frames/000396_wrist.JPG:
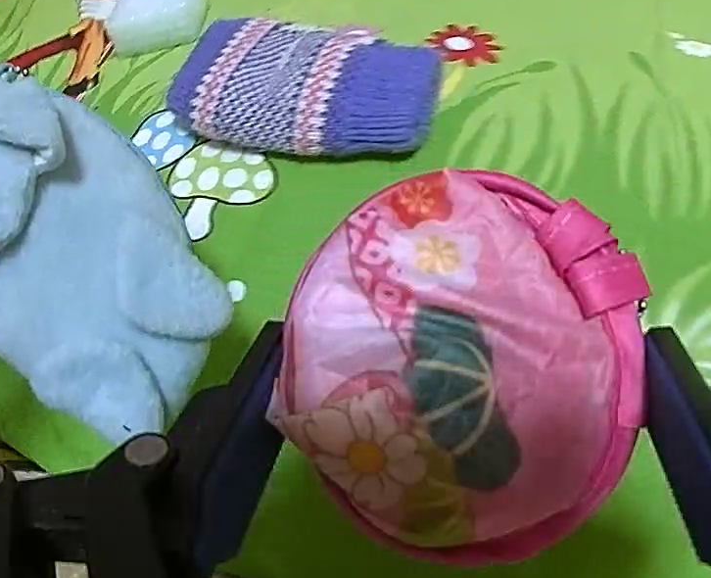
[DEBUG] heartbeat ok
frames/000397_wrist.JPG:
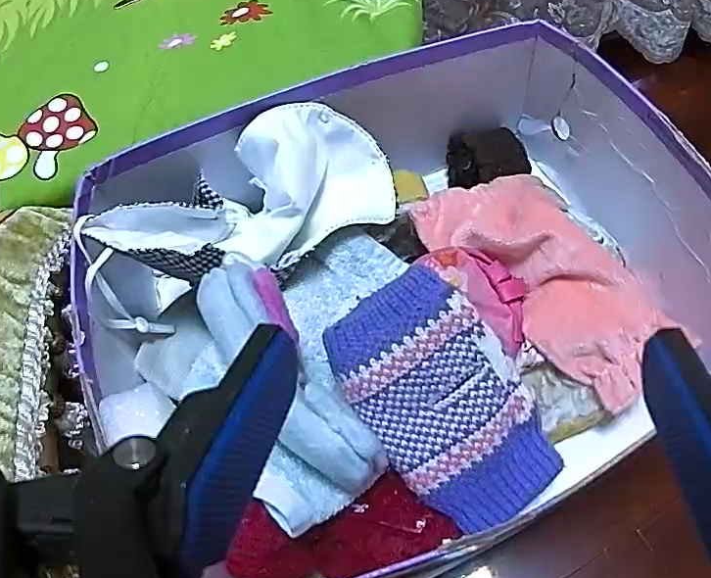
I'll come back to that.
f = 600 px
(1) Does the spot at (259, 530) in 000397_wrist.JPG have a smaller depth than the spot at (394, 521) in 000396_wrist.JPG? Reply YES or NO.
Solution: NO.
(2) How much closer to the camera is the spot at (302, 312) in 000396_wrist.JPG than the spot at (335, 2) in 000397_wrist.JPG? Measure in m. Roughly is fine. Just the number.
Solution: 0.26
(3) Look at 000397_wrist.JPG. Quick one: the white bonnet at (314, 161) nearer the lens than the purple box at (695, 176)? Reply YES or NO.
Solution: NO.
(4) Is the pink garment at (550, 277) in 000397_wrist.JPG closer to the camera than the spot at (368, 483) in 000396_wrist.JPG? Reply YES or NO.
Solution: NO.
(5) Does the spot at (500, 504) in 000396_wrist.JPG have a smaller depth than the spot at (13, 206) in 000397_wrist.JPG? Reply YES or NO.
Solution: YES.
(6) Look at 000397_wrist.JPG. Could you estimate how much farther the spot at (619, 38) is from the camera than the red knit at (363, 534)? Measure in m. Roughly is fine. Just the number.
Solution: 0.86
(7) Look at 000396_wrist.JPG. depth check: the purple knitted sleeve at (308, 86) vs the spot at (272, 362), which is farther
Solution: purple knitted sleeve at (308, 86)
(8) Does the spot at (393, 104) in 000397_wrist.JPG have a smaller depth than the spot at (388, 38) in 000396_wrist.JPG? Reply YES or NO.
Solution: NO.
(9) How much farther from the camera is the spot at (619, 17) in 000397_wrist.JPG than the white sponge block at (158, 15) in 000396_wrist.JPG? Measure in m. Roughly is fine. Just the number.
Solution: 0.67
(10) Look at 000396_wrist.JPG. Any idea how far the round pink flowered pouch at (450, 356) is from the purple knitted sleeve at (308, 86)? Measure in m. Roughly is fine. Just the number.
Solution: 0.19
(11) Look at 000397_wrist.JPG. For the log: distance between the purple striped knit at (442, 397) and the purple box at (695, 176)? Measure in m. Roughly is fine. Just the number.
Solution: 0.17
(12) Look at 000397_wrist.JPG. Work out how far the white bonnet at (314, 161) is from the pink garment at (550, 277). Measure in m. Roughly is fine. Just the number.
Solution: 0.14
